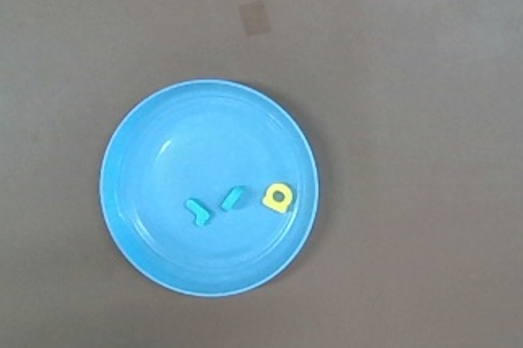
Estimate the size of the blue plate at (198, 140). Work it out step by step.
True size ≈ 19.6 cm
Edges: (101, 187), (317, 187)
Size in pixels = 317 - 101 = 216 px
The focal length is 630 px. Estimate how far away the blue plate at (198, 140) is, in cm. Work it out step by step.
Distance = focal length * true size / size in pixels = 630 * 19.6 / 216 = 57.2 cm
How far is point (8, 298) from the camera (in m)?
0.605
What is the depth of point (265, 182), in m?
0.589
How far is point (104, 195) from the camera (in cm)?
56.8
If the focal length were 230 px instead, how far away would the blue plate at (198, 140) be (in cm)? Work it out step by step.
Distance = focal length * true size / size in pixels = 230 * 19.6 / 216 = 20.9 cm
